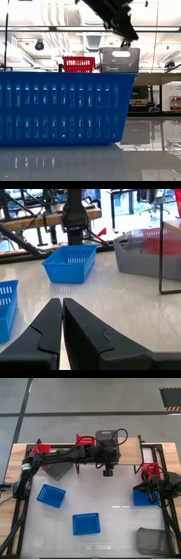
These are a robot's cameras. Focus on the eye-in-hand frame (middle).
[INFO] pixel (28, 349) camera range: 5.8 centimeters.
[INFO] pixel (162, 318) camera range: 41.5 centimeters.
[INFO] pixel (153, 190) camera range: 305.0 centimeters.
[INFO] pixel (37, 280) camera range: 59.2 centimeters.
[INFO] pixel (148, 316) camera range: 41.8 centimeters.
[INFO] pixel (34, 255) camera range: 75.6 centimeters.
